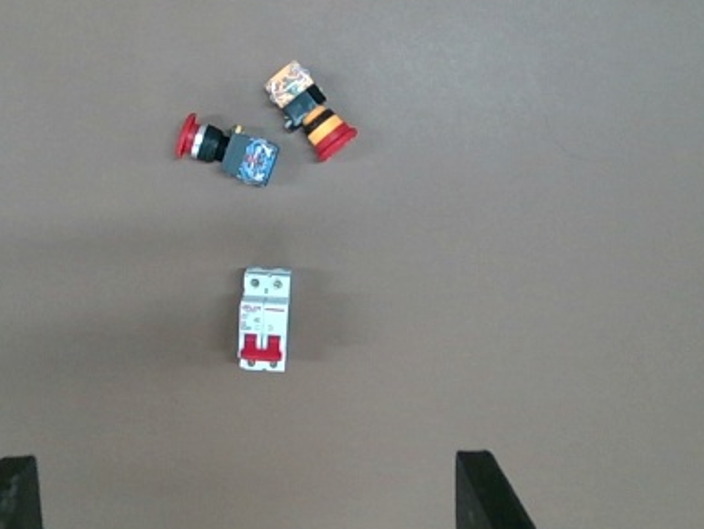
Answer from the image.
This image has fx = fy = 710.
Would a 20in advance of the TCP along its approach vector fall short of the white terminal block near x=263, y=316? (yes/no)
no
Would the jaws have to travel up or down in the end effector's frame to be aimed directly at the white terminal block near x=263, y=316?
down
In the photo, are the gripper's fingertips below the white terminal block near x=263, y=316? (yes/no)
yes
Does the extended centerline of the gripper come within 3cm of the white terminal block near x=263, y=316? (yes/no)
no
